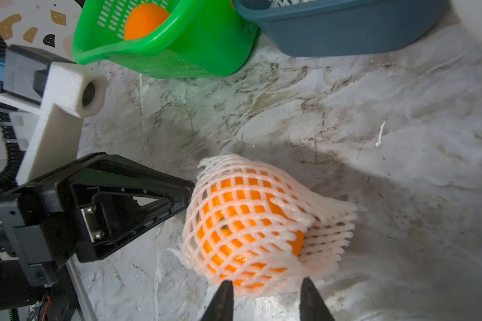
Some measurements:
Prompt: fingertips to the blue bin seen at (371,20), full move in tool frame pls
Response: right by 0.066 meters, then up by 0.101 meters, then forward by 0.103 meters

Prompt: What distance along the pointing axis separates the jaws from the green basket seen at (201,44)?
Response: 0.163 meters

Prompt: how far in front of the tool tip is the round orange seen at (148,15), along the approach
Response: 0.262 meters

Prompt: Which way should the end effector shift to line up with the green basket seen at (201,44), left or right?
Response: left

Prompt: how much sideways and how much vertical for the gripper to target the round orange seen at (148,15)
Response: left by 0.150 meters, then up by 0.119 meters

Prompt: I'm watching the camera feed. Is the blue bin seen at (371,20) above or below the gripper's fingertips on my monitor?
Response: above

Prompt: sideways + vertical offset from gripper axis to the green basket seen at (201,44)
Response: left by 0.061 meters, then up by 0.088 meters

